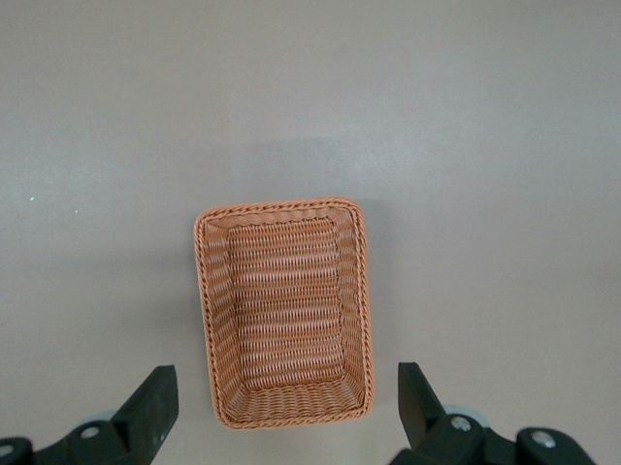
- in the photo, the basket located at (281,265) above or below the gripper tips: above
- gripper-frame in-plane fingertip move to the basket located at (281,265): left 3.4 centimeters; down 4.1 centimeters
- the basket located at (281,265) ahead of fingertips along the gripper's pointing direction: 43.3 centimeters
